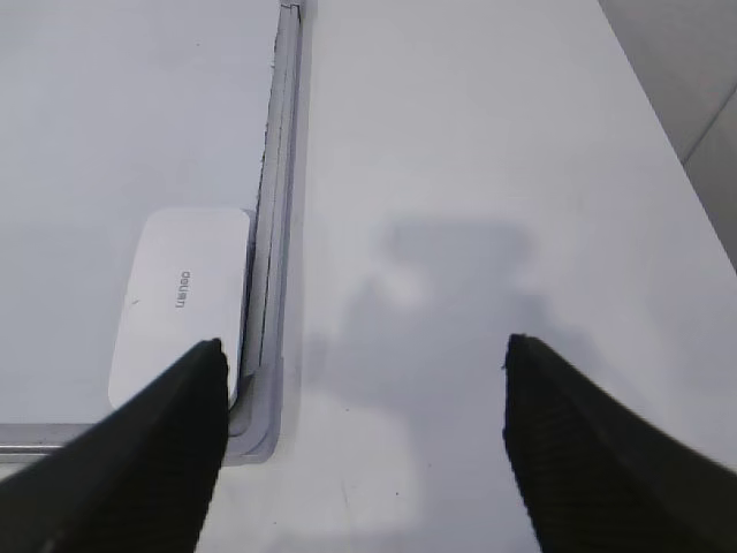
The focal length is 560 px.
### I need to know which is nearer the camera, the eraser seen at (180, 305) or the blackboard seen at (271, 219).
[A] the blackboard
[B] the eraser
[B] the eraser

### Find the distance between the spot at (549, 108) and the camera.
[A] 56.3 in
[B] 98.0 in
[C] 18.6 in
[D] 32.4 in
[C] 18.6 in

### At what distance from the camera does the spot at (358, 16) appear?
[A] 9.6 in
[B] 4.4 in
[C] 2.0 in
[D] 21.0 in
[D] 21.0 in

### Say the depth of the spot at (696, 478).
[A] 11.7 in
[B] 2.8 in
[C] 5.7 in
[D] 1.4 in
[B] 2.8 in

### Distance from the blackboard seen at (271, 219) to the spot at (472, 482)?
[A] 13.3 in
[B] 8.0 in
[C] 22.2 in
[B] 8.0 in

